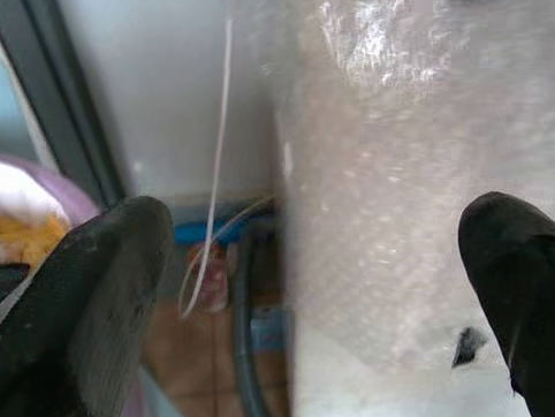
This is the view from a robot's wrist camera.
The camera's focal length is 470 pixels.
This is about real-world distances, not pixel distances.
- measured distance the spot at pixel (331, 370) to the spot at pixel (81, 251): 43 centimetres.
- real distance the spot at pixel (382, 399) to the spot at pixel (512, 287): 52 centimetres.
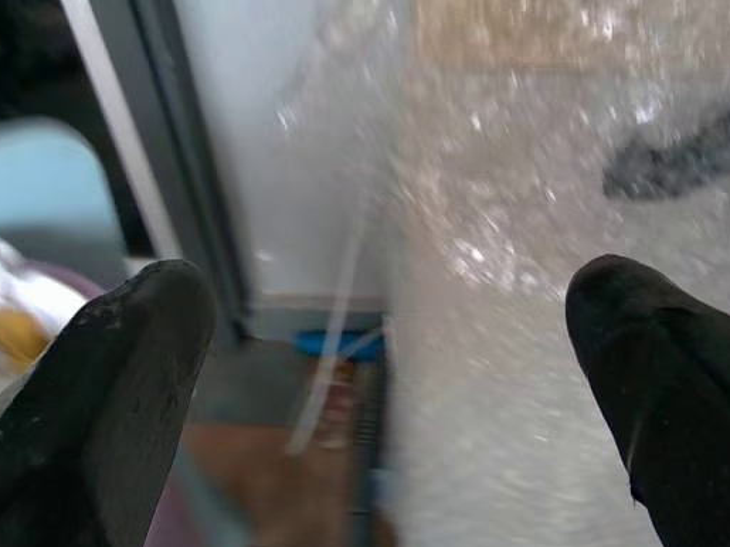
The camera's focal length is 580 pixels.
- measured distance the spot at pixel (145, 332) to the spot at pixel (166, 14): 75 centimetres.
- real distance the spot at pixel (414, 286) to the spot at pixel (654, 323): 15 centimetres.
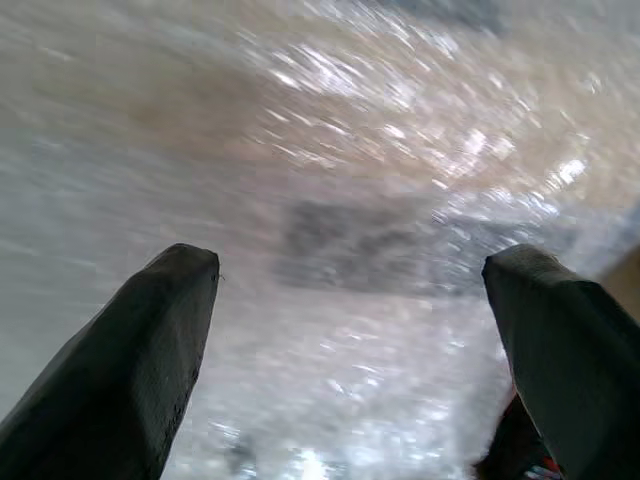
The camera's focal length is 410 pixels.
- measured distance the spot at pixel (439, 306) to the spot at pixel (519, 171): 7 centimetres.
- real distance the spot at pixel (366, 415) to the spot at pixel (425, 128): 17 centimetres.
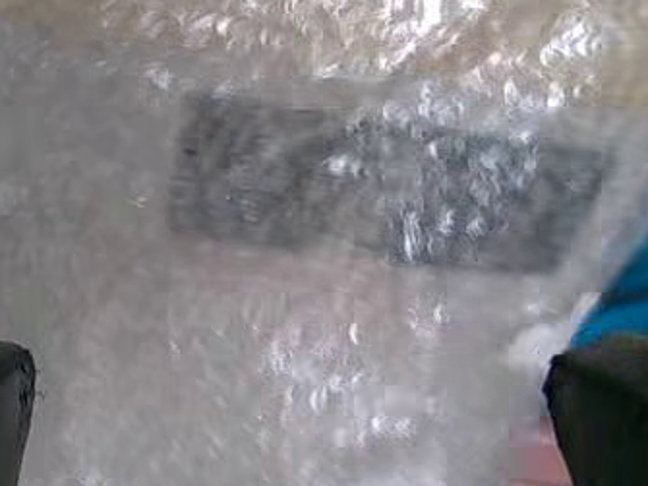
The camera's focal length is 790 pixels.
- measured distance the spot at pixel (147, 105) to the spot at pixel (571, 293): 15 centimetres.
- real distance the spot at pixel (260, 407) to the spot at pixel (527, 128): 13 centimetres.
